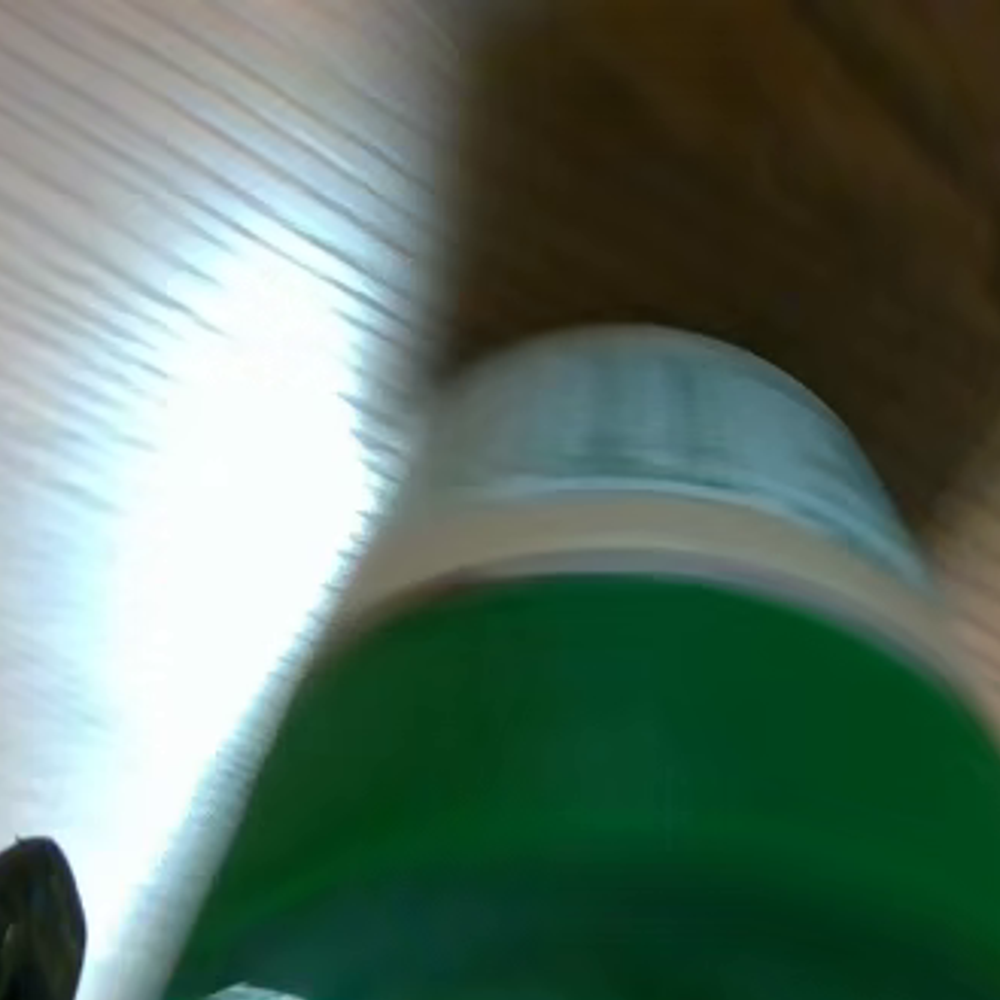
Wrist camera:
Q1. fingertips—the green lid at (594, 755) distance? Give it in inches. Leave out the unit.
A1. 1.4

